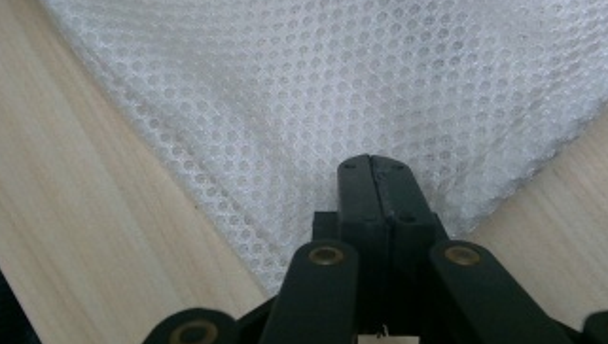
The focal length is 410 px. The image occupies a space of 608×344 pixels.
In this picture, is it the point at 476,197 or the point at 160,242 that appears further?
the point at 160,242

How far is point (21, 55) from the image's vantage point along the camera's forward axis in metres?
0.134

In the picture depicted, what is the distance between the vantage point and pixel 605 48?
3.49 inches

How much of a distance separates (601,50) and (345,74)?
0.195ft

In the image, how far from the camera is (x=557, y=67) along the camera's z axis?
0.092 meters

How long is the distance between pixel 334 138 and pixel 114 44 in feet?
0.200

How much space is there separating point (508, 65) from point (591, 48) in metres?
0.019

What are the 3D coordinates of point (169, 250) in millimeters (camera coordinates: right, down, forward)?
(-38, 22, 121)

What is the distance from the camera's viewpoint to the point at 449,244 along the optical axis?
0.219 ft

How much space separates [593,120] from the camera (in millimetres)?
92

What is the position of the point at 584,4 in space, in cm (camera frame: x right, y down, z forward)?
(6.7, -4.0, 9.2)

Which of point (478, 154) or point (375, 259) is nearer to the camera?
point (375, 259)

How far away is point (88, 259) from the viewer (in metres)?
0.125

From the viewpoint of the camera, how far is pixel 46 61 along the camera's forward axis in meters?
0.133

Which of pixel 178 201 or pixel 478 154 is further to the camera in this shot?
pixel 178 201

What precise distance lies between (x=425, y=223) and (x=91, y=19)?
9.7cm

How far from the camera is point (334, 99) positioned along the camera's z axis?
10.0 cm
